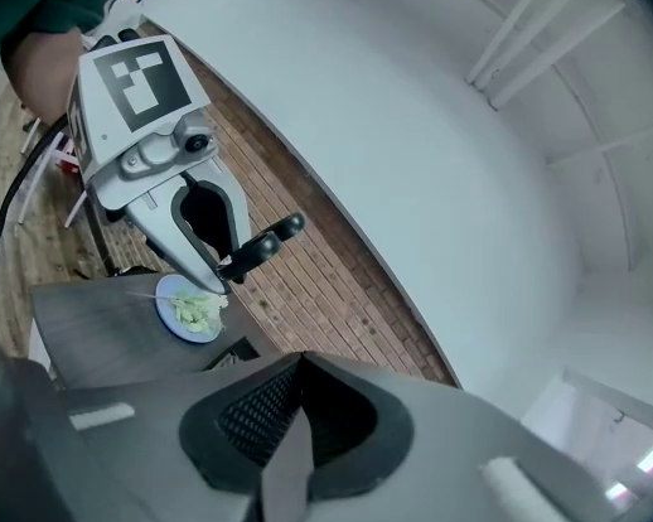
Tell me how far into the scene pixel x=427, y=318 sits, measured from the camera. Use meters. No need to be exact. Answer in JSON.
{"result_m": 0.87}

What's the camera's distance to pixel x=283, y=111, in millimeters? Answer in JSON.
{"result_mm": 802}

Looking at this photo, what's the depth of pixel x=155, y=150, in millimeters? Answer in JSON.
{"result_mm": 83}

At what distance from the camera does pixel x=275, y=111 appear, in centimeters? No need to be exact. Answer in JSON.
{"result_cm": 80}

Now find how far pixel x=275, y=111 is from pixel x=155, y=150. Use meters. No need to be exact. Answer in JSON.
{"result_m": 1.01}

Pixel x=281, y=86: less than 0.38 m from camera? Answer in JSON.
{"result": false}

